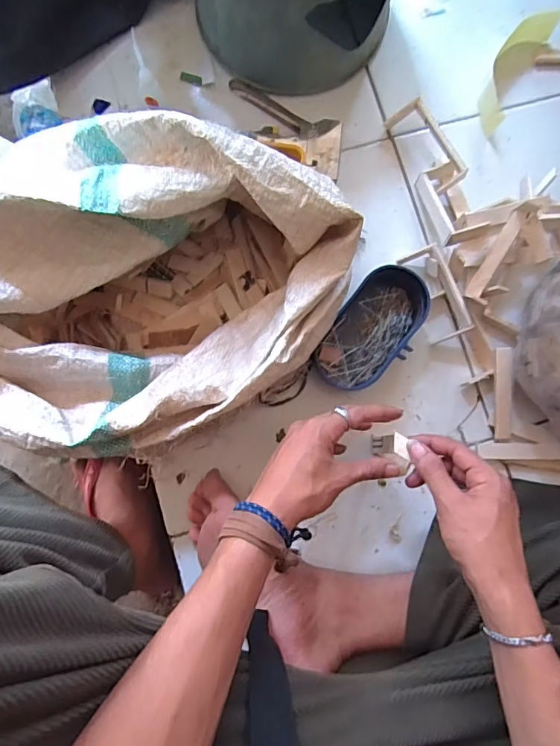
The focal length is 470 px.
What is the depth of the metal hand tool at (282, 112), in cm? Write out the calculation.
Opposite edges: (228, 81), (336, 127)
True size across the line of sight ~ 14.5 cm
Size in pixels = sqrt((336 - 228)**2 + (127 - 81)**2) = 117 px
Depth = focal length * true size / size in pixels = 470 * 14.5 / 117 = 58.2 cm
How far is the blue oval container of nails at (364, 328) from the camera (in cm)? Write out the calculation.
Opposite edges: (410, 270), (337, 389)
True size across the line of sight ~ 16.4 cm
Size in pixels = sqrt((410 - 337)**2 + (389 - 270)**2) = 140 px
Depth = focal length * true size / size in pixels = 470 * 16.4 / 140 = 55.1 cm
